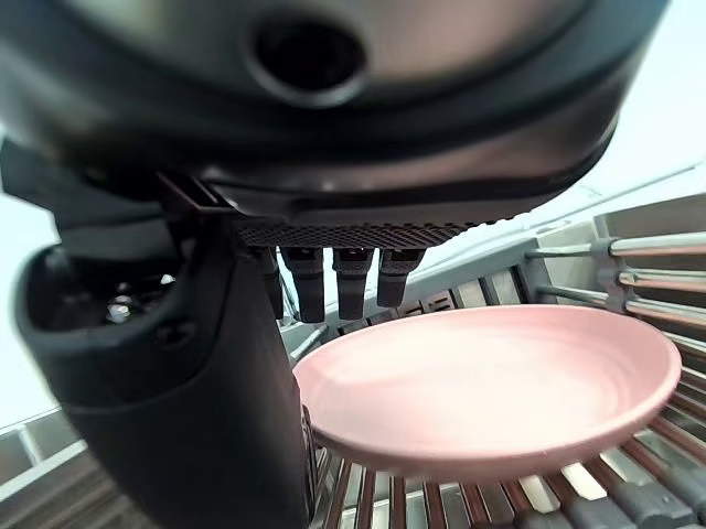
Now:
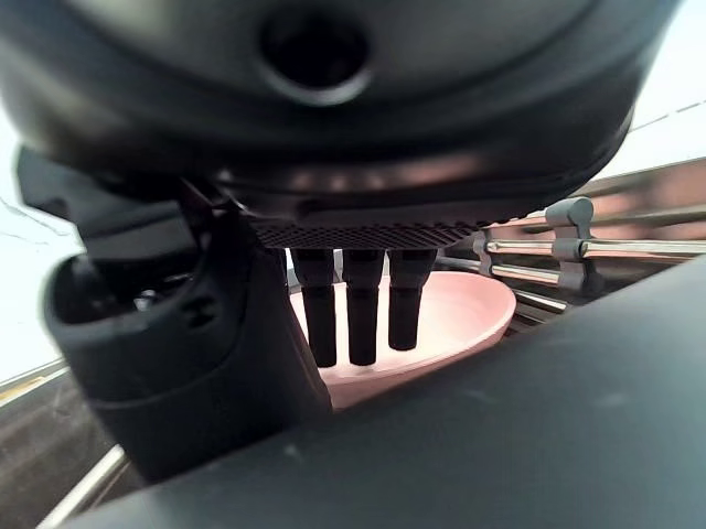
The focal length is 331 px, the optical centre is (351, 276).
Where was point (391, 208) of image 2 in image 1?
on the gripper
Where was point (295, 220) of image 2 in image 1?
on the gripper
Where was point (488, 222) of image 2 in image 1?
on the gripper
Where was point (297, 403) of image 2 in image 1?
on the gripper
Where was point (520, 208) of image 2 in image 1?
on the gripper
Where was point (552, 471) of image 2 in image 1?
out of view
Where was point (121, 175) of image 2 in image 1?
on the gripper
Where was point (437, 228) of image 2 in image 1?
on the gripper
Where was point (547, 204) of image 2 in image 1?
on the gripper
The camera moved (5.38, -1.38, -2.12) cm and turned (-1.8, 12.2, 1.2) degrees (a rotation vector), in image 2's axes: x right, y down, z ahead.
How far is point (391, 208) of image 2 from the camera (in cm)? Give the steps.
Same point in image 1: it moves with the camera, so can't triangulate
Depth by eye ≈ 6.6 cm
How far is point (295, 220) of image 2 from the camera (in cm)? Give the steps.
Same point in image 1: it moves with the camera, so can't triangulate
Depth by eye ≈ 6.6 cm
